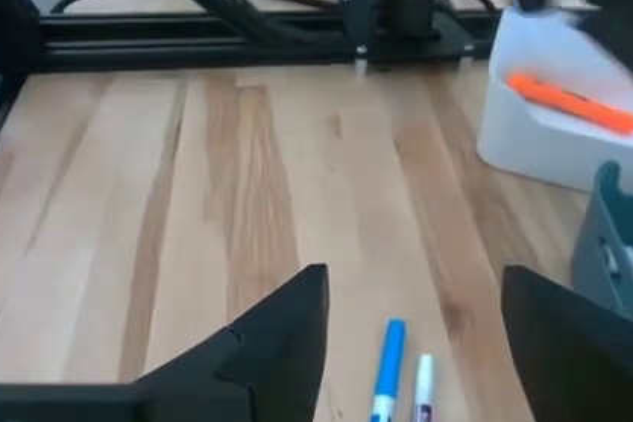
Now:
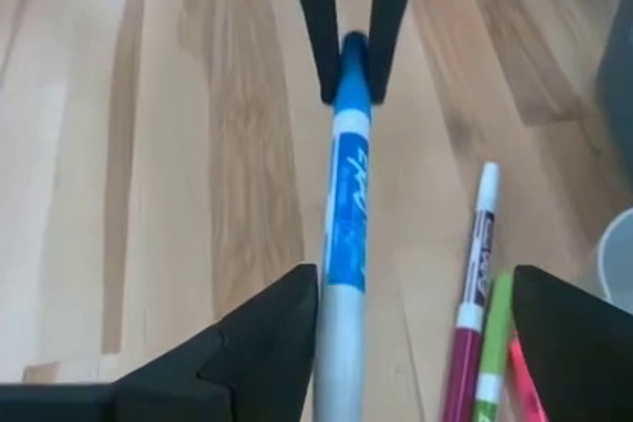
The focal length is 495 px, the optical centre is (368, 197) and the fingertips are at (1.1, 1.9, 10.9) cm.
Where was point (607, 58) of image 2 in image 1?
[576, 256]
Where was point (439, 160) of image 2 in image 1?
[435, 344]
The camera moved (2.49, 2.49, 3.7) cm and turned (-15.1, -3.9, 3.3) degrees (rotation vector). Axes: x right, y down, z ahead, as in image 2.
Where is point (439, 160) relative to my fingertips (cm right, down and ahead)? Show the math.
Match in image 1: (435, 344)
Lens distortion: small
With the camera's turn undone = (435, 344) rotated by (15.1, 3.9, -3.3) degrees = (471, 205)
Parallax in y = 205 − 160 = 45 px
Pixels from centre = 205 − 197 = 8 px
Depth = (focal length × move down − pixels from centre × move ahead) ÷ parallax = (495 × 2.49 − 8 × 3.7) ÷ 45 = (1232.55 − 29.6) ÷ 45 = 1202.95 ÷ 45 = 26.7 cm
Right of the camera = (x − centre x) × depth ÷ focal length = (439 − 368) × 26.7 ÷ 495 = 3.8 cm
Down from the camera = (y − centre y) × depth ÷ focal length = (160 − 197) × 26.7 ÷ 495 = -2.0 cm
From the fingertips = (right, down, depth) − fingertips = (3.8, -2.0, 26.7) − (1.1, 1.9, 10.9) = (2.7, -3.9, 15.8) cm
If I closed now, would that point be between the fingertips? no
